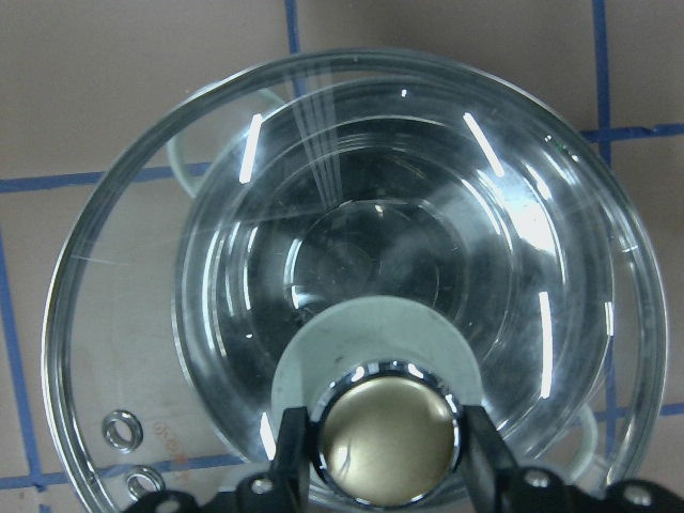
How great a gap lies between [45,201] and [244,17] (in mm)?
209

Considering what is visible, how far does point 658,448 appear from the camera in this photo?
1.401ft

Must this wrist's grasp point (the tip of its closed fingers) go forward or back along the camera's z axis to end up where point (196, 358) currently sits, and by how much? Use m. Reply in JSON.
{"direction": "forward", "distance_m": 0.086}

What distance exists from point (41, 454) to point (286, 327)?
0.268 m

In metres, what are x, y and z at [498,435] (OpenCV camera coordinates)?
(0.041, 0.049, 0.134)

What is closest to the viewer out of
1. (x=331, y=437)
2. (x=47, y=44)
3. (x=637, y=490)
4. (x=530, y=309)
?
(x=637, y=490)

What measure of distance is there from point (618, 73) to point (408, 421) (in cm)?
37.4

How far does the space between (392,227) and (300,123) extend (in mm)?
100

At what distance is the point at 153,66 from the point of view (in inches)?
14.80

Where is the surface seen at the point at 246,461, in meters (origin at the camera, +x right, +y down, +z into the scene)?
(-0.051, 0.104, 0.249)

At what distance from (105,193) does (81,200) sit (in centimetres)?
22.4

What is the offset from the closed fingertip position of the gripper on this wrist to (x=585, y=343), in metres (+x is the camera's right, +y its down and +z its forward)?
(0.101, -0.017, 0.073)

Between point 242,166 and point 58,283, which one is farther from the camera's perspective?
point 242,166

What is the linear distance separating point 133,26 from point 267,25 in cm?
10.1

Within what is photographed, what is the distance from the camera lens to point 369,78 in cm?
20.6

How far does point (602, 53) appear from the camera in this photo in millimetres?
391

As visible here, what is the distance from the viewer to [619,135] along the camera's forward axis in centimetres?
39.8

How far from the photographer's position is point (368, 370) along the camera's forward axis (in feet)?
0.479

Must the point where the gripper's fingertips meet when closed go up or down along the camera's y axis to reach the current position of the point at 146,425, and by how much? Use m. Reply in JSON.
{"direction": "down", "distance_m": 0.069}

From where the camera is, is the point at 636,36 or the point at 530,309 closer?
the point at 530,309

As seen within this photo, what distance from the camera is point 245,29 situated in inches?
14.80

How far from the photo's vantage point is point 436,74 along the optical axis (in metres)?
0.200

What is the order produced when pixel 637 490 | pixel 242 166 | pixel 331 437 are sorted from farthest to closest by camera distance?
pixel 242 166
pixel 331 437
pixel 637 490

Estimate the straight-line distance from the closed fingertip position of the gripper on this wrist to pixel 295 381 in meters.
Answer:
0.034

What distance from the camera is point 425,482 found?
0.141 m

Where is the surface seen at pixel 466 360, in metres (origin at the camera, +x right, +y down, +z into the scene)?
(0.040, 0.035, 0.165)

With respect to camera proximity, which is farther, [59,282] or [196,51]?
[196,51]
